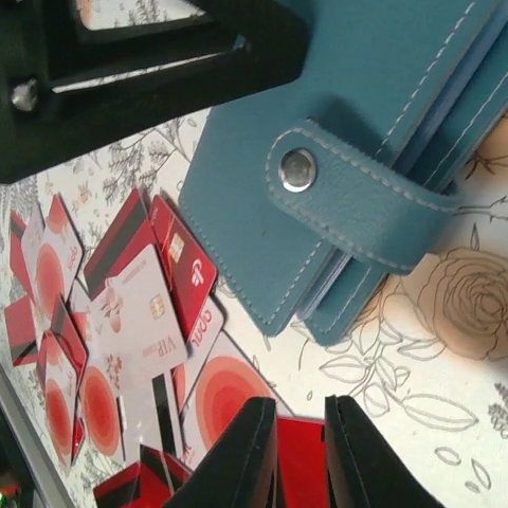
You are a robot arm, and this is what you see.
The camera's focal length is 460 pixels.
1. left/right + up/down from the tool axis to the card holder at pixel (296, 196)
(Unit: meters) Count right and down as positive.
-0.003, -0.039
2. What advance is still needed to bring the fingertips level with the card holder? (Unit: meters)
0.031
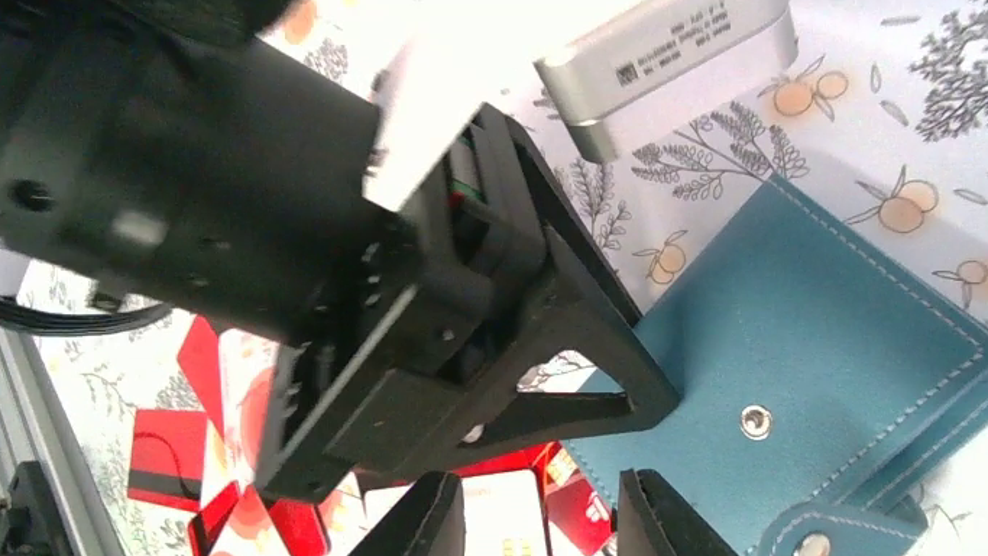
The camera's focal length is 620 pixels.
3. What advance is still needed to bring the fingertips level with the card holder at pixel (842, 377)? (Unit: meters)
0.057
